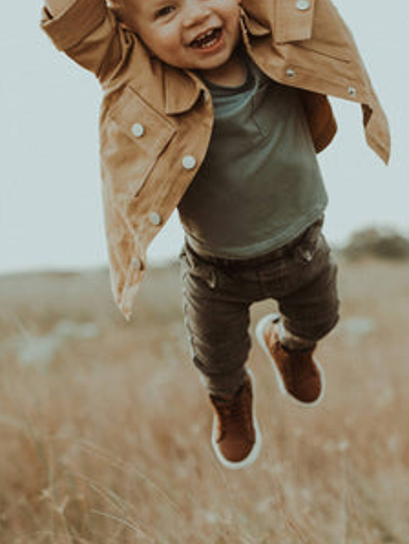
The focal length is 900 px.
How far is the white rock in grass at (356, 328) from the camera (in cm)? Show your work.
Endpoints: (341, 327), (375, 327)
True size ≈ 30.5 cm
Size in pixels = 375 − 341 = 34 px
Distance from the camera = focal length × true size ÷ size in pixels = 900 × 30.5 ÷ 34 = 807.4 cm
